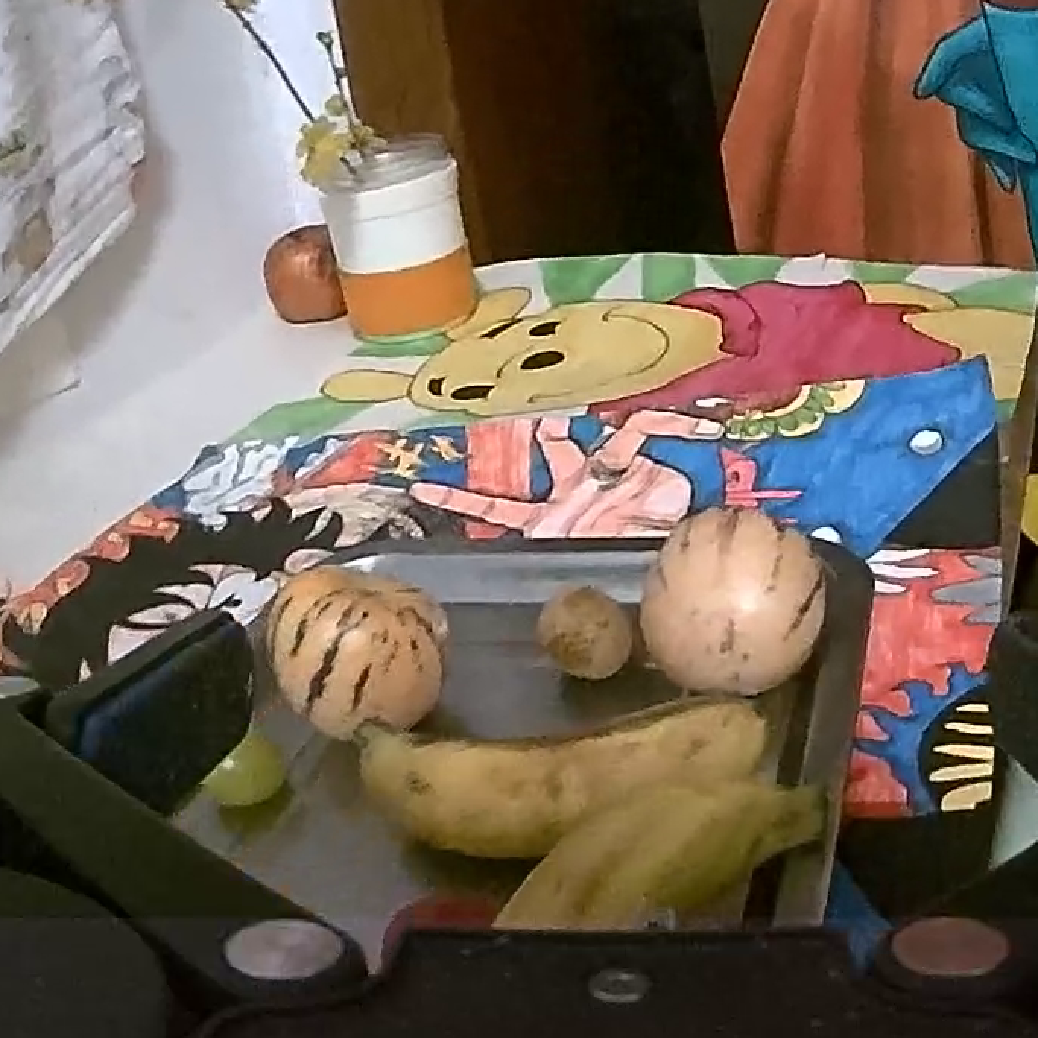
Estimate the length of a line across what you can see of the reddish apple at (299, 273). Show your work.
True size ~ 6.1 cm
Opposite edges: (291, 230), (310, 324)
Size in the image = sqrt((310 - 291)**2 + (324 - 230)**2) = 96 px
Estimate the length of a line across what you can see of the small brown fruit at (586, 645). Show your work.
True size ~ 2.8 cm
Opposite edges: (584, 587), (588, 681)
Size in the image = sqrt((588 - 584)**2 + (681 - 587)**2) = 94 px
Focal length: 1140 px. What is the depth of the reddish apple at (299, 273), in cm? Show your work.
Distance = focal length * true size / size in the image = 1140 * 6.1 / 96 = 72.4 cm
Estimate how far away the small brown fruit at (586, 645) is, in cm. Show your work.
Distance = focal length * true size / size in the image = 1140 * 2.8 / 94 = 34.0 cm
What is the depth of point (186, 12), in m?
0.668
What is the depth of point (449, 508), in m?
0.441
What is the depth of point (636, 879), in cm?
19.8
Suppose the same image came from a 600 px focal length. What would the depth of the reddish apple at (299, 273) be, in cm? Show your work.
Distance = focal length * true size / size in the image = 600 * 6.1 / 96 = 38.1 cm
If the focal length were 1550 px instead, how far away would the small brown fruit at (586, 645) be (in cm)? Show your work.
Distance = focal length * true size / size in the image = 1550 * 2.8 / 94 = 46.2 cm
